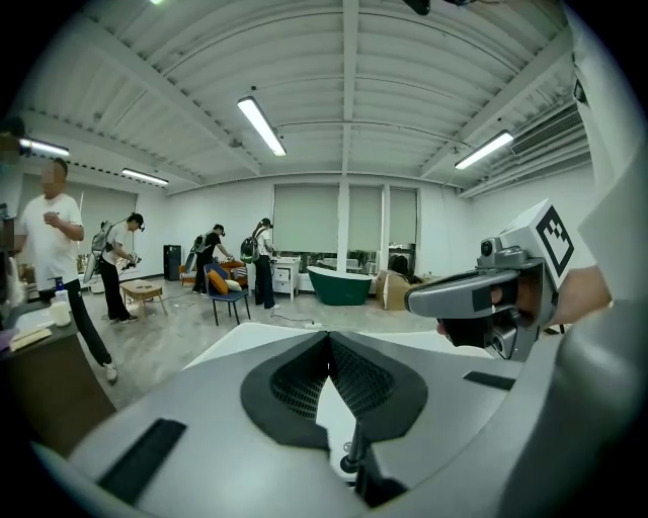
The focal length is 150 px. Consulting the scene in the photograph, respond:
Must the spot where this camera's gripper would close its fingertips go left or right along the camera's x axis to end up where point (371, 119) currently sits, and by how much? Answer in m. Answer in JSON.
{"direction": "right", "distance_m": 0.601}

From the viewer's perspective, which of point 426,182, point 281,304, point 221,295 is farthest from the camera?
point 426,182

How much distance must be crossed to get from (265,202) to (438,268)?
13.995 ft

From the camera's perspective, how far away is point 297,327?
6.215ft

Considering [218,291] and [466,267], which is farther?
[466,267]

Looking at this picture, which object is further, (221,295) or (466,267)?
(466,267)

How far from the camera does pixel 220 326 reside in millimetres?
1665

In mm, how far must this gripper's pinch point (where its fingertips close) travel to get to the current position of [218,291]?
2159

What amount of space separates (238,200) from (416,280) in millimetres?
4326

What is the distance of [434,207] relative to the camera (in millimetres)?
3020

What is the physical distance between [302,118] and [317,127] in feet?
0.934

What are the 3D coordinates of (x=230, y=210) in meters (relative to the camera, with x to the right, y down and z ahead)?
(-2.360, -1.161, 3.325)

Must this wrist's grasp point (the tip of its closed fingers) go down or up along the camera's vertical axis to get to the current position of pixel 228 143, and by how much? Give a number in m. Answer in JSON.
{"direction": "up", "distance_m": 1.806}

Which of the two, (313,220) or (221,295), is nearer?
(221,295)

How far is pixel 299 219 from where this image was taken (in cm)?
337.2

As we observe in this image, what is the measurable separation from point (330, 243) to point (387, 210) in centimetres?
145.7

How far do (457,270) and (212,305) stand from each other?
5.176 metres

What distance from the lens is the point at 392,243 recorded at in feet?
10.990

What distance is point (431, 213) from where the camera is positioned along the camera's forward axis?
9.964 ft

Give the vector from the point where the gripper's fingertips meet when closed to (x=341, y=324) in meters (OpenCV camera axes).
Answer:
(0.205, 0.881, 1.945)

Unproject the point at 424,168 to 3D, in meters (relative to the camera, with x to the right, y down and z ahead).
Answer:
(2.008, -1.841, 2.566)

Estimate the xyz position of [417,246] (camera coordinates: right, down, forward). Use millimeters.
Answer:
(2102, -272, 3238)

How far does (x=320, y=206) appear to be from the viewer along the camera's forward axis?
3338 mm

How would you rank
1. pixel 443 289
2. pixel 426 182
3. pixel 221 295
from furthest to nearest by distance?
pixel 426 182 > pixel 221 295 > pixel 443 289

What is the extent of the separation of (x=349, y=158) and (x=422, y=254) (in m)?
2.581

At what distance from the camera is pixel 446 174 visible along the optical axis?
269.8 cm

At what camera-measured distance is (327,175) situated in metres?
3.180
